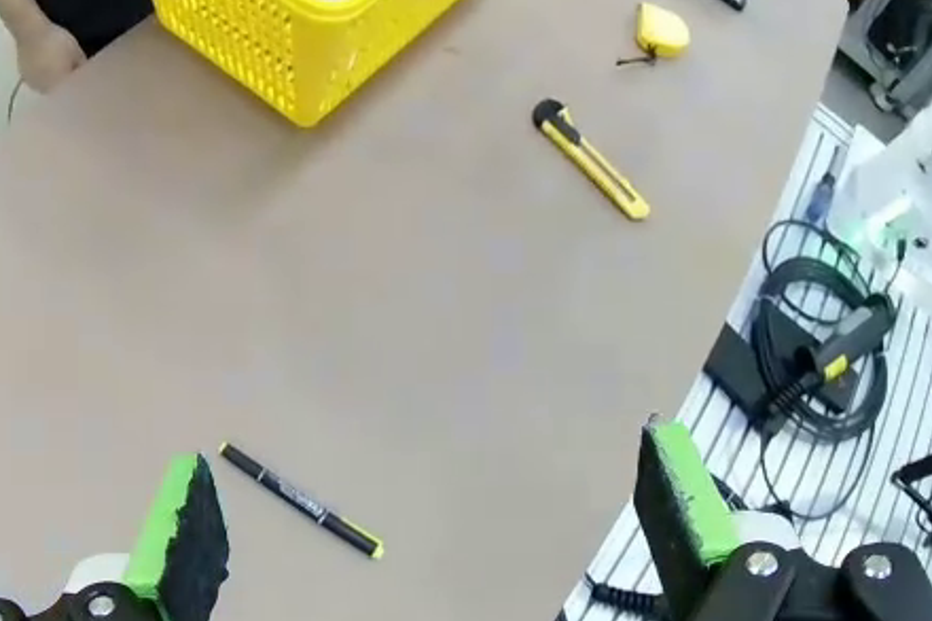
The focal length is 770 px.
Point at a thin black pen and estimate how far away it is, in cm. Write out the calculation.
Position in the image: (299, 503)
Edge pixels: (221, 449), (383, 554)
Size in pixels = √((383 - 221)² + (554 - 449)²) = 193 px
True size ≈ 13.4 cm
Depth = focal length × true size / size in pixels = 770 × 13.4 / 193 = 53.5 cm
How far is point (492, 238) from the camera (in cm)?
63.8
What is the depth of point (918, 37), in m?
2.09
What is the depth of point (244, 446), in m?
0.52
